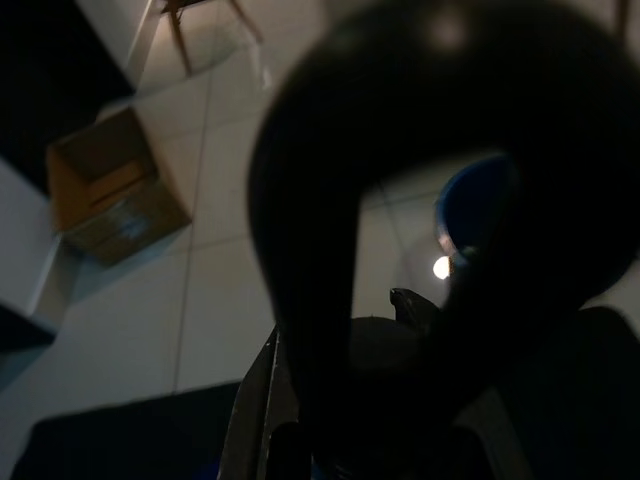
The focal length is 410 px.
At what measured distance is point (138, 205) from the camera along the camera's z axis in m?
1.062

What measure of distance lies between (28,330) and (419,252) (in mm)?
982

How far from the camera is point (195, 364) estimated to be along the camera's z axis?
0.920 m

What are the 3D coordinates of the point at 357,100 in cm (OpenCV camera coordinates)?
(0.7, -2.5, 7.5)

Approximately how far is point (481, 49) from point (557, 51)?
0.016 meters

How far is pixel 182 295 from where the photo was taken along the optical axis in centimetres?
104.2

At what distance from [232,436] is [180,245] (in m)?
1.154

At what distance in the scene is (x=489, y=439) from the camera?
6.1 cm

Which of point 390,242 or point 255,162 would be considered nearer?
point 255,162

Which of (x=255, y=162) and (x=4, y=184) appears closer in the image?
(x=255, y=162)

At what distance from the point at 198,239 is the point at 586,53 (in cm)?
114.3

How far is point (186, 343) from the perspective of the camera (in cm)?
95.5

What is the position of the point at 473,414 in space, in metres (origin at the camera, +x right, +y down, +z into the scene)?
(0.025, 0.029, 0.065)

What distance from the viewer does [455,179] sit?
2.331 ft

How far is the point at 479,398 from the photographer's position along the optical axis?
66 millimetres

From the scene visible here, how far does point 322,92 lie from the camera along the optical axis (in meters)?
0.077

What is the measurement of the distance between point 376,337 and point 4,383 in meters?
1.261

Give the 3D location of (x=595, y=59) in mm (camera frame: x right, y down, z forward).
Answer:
(55, -35, 80)

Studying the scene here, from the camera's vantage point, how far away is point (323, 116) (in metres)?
0.074

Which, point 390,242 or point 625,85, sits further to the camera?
point 390,242
